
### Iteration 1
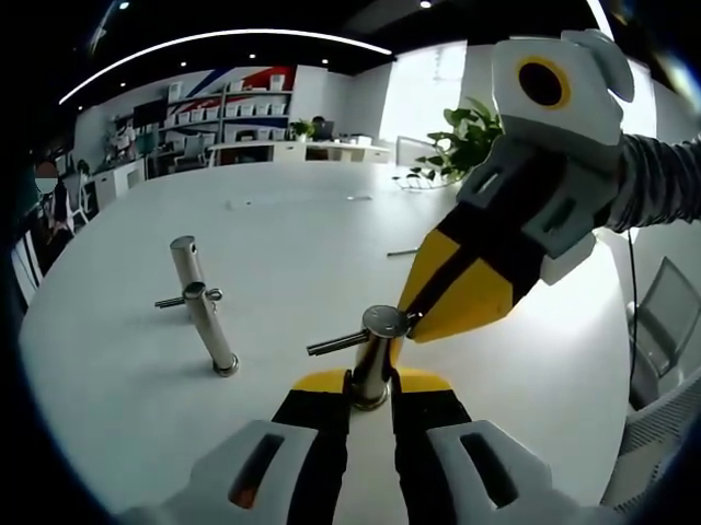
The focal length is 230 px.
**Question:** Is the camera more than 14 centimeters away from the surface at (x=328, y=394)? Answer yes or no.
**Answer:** No.

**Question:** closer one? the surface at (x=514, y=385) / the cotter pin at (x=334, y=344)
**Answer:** cotter pin at (x=334, y=344)


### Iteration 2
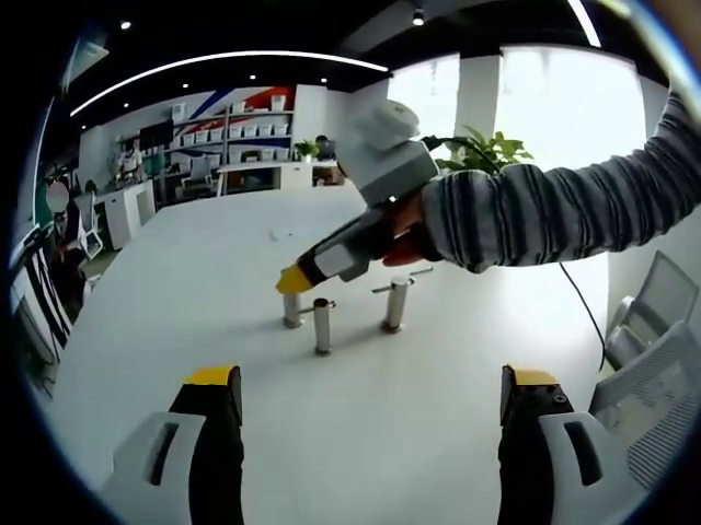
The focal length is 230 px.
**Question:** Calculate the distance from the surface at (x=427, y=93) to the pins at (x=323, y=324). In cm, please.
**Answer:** 400

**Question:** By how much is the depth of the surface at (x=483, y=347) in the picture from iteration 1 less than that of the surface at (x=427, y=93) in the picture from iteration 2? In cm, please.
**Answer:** 268

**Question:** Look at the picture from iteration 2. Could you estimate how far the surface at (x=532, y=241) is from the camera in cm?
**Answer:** 14

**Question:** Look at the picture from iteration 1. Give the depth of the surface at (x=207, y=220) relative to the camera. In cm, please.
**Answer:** 30

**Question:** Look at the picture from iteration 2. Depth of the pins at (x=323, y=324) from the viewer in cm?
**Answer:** 20

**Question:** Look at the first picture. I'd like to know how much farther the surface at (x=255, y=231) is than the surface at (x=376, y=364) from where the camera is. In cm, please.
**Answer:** 19

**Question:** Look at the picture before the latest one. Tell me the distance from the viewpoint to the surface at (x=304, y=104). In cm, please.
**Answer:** 409

